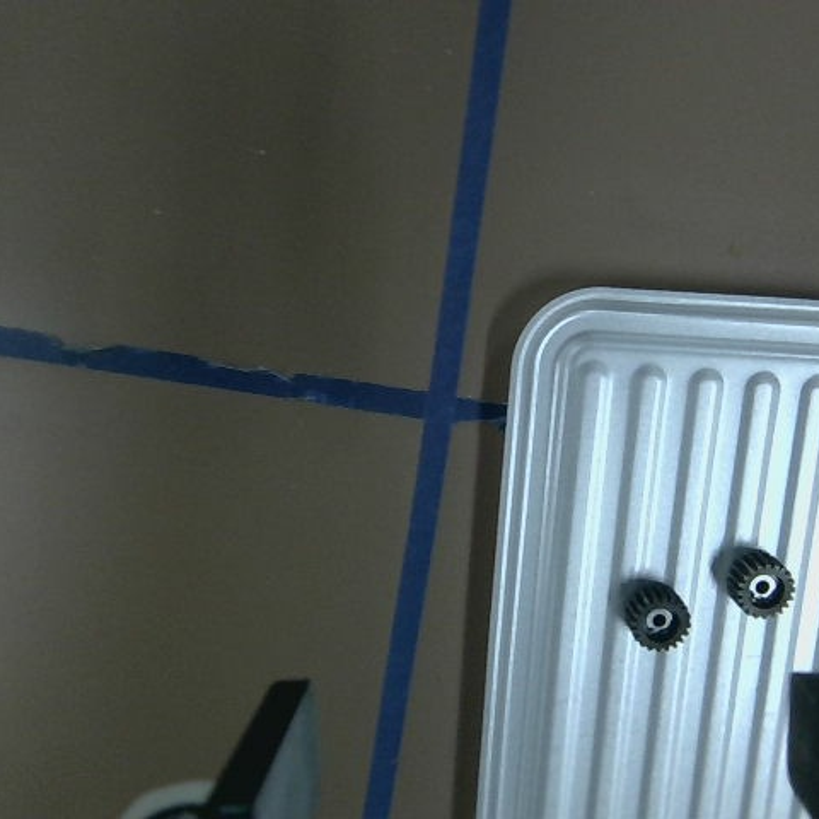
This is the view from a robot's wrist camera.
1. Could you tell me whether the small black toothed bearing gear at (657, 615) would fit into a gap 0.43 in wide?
no
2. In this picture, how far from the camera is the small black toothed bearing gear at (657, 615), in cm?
about 28.8 cm
